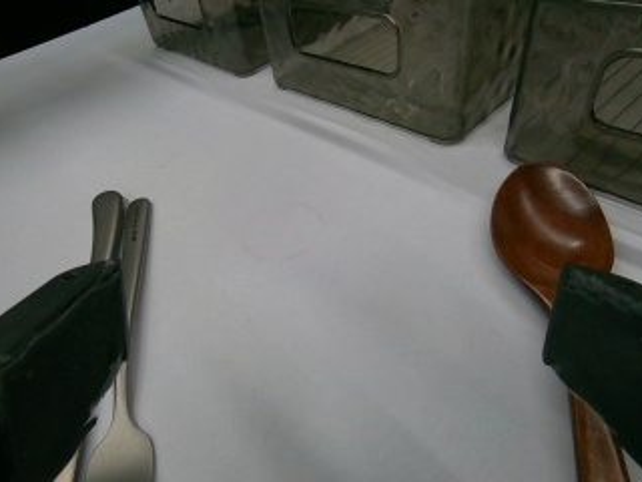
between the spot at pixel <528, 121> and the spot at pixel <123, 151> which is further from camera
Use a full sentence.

Measured from the camera, the farther of the spot at pixel <528, 121> and the spot at pixel <123, 151> is the spot at pixel <123, 151>.

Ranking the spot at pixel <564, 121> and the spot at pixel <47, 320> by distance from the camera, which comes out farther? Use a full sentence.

Of the spot at pixel <564, 121> and the spot at pixel <47, 320>, the one sitting further away is the spot at pixel <564, 121>.

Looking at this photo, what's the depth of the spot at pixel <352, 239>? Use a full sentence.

Relative to the camera, the spot at pixel <352, 239> sits at a depth of 197mm.

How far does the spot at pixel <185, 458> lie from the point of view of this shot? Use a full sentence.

The estimated depth of the spot at pixel <185, 458> from the camera is 138mm.

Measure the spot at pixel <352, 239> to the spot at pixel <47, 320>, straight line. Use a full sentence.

The segment joining the spot at pixel <352, 239> and the spot at pixel <47, 320> has a length of 147mm.

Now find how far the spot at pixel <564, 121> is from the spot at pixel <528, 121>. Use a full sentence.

Taking depth into account, the spot at pixel <528, 121> and the spot at pixel <564, 121> are 16mm apart.

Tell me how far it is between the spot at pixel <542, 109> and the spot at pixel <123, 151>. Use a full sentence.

The spot at pixel <542, 109> and the spot at pixel <123, 151> sit about 244mm from each other.

